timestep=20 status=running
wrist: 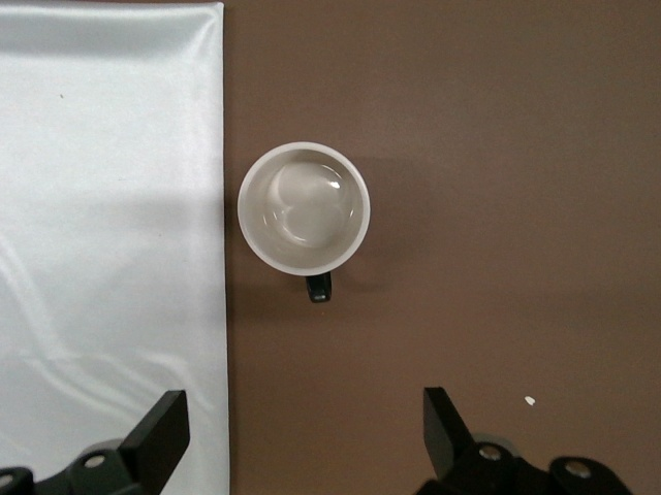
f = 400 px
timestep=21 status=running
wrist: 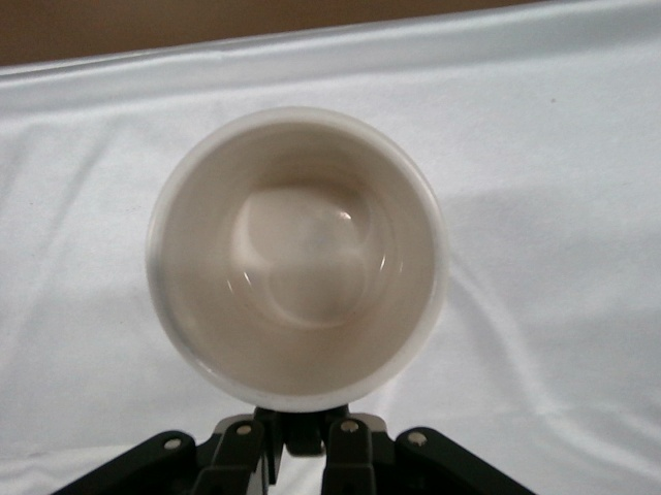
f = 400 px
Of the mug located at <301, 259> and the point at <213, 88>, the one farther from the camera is the point at <213, 88>.
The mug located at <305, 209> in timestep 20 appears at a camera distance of fifteen inches.
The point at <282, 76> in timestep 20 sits fourteen inches from the camera.
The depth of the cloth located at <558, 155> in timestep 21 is thirteen inches.
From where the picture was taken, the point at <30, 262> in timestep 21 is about fourteen inches away.
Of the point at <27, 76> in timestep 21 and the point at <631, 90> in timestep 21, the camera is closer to the point at <631, 90> in timestep 21.
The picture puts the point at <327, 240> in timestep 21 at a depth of eight inches.
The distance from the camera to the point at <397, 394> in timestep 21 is thirteen inches.
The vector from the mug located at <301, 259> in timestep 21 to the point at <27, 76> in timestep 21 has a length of fourteen inches.
